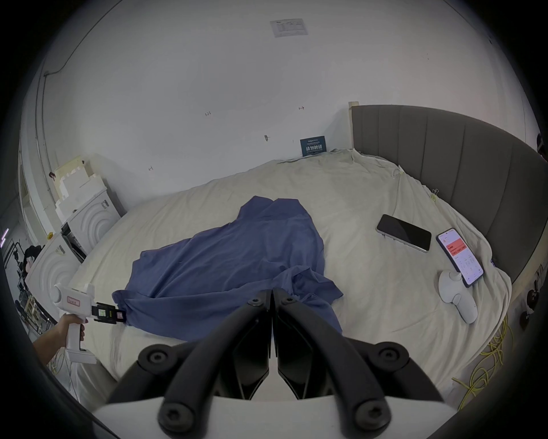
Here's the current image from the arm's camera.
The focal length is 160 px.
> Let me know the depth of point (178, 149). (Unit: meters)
About 1.002 meters.
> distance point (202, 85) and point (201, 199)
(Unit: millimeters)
About 789 millimeters.
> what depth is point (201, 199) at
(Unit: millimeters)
About 804 millimeters.
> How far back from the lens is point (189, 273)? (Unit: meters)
About 0.381 meters.
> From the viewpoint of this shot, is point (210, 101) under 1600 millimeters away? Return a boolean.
True
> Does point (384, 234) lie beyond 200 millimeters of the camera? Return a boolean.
True
